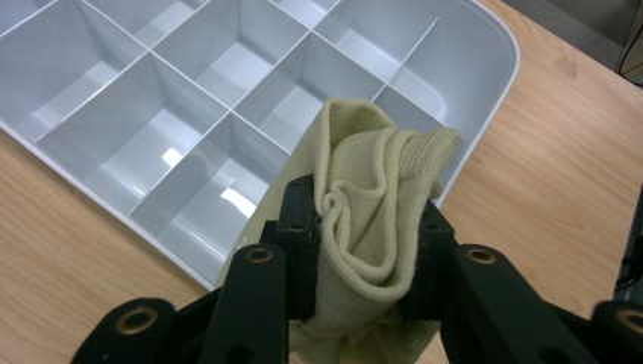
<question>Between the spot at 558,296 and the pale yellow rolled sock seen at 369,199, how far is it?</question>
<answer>It's about 25.0 cm.</answer>
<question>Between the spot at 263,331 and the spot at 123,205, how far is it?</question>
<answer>It's about 20.4 cm.</answer>
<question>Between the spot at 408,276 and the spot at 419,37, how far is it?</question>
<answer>It's about 23.4 cm.</answer>
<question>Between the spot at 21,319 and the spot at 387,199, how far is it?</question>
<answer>It's about 23.0 cm.</answer>
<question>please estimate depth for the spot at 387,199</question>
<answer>It's about 8.1 cm away.</answer>
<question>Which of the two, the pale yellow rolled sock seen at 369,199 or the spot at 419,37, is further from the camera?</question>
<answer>The spot at 419,37, I'd say.</answer>
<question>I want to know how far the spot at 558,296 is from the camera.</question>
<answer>I'd say 24.7 cm.</answer>
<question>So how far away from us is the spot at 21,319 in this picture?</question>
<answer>I'd estimate 18.9 cm.</answer>
